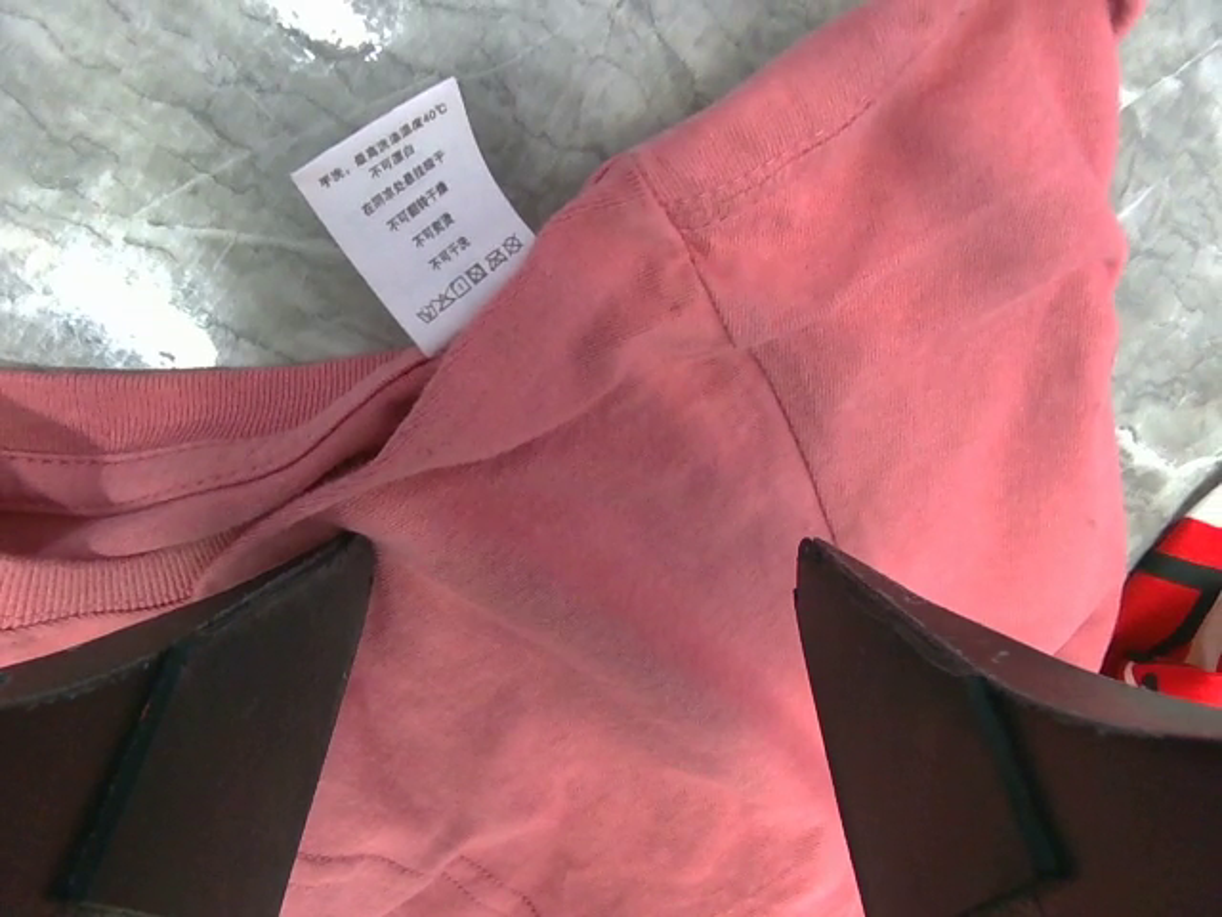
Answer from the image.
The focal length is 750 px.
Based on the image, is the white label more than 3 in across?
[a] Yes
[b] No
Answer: b
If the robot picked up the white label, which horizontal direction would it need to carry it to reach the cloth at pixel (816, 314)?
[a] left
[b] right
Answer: b
